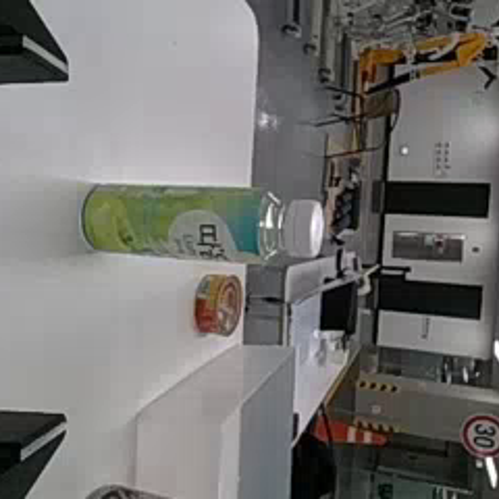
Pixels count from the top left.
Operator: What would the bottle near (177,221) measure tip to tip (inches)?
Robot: ~7.1 inches.
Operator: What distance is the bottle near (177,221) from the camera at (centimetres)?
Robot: ~31.5 centimetres.
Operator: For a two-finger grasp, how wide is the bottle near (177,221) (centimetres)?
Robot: ~5.0 centimetres.
